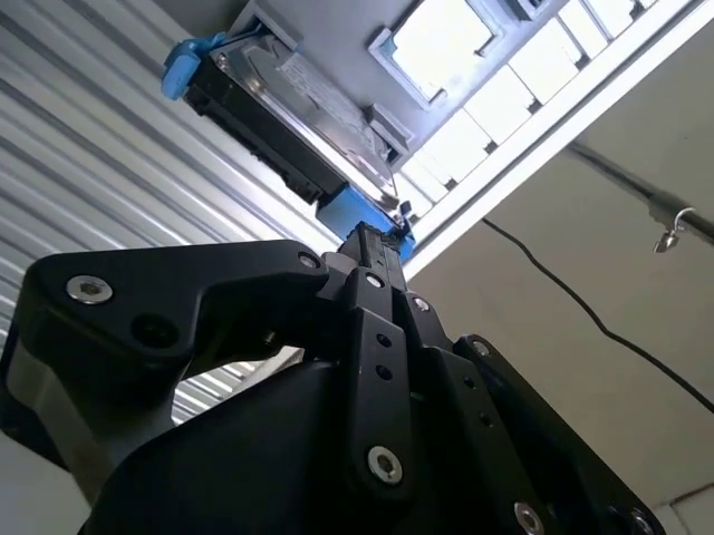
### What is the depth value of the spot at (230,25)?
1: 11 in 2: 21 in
1: 11 in

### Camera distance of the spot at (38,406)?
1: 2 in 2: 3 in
2: 3 in

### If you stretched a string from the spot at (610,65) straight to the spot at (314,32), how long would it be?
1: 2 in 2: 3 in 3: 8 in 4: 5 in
3: 8 in

